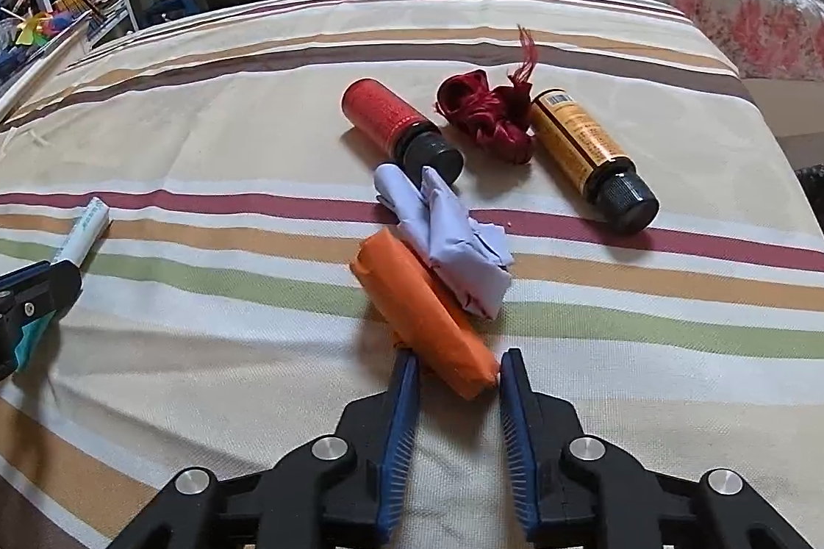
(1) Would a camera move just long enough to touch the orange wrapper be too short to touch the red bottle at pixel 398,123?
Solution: Yes
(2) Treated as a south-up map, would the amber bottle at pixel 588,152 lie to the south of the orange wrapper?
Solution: Yes
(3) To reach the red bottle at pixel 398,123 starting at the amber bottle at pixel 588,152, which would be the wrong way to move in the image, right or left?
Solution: Right
